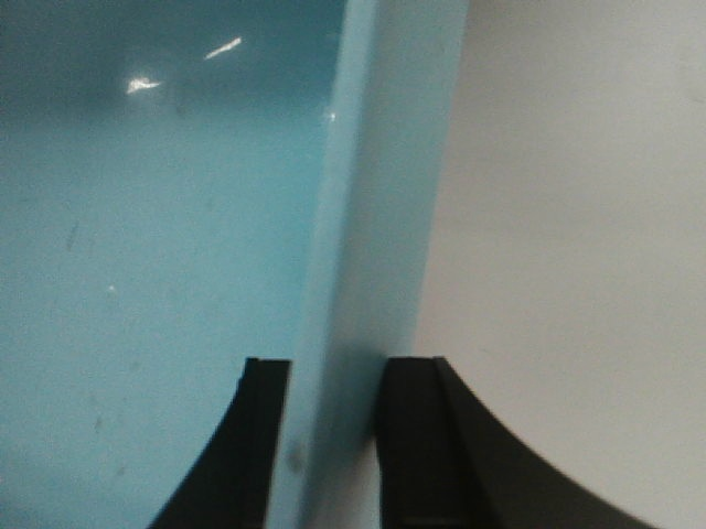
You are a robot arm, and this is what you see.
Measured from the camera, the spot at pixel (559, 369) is 0.279 m away.
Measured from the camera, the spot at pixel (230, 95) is 0.211 m away.
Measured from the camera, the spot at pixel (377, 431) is 0.097 m away.
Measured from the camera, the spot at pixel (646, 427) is 0.266 m away.
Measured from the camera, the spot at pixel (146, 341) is 0.209 m away.
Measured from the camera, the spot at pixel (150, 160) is 0.211 m away.
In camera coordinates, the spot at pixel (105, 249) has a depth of 0.213 m.
